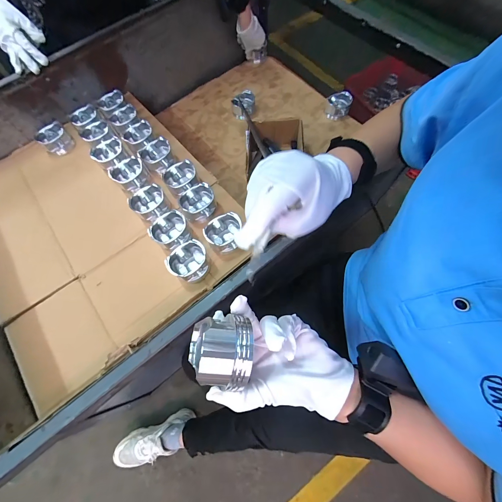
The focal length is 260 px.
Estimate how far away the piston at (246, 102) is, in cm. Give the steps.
Endpoints: (243, 90), (243, 119)
True span ≈ 9.2 cm
Span in pixels = 119 - 90 = 29 px
Distance = focal length × true span / span in pixels = 260 × 9.2 / 29 = 82.5 cm
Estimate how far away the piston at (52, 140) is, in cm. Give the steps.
Endpoints: (42, 127), (68, 153)
True span ≈ 9.8 cm
Span in pixels = √((68 - 42)² + (153 - 127)²) = 37 px
Distance = focal length × true span / span in pixels = 260 × 9.8 / 37 = 68.9 cm
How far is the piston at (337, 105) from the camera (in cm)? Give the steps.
Endpoints: (339, 91), (339, 119)
True span ≈ 8.7 cm
Span in pixels = 119 - 91 = 28 px
Distance = focal length × true span / span in pixels = 260 × 8.7 / 28 = 80.8 cm
